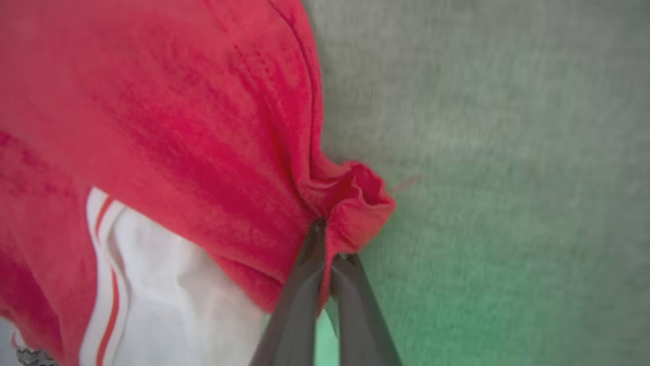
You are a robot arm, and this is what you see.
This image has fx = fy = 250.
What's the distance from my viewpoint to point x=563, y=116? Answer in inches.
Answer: 2.5 inches.
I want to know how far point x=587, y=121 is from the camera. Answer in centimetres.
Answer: 6.2 centimetres.
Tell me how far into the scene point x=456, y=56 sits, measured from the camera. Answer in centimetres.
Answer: 6.7 centimetres.
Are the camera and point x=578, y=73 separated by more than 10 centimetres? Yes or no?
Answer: No.
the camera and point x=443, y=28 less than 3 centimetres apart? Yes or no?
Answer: No.
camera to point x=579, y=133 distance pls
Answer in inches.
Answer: 2.5 inches.
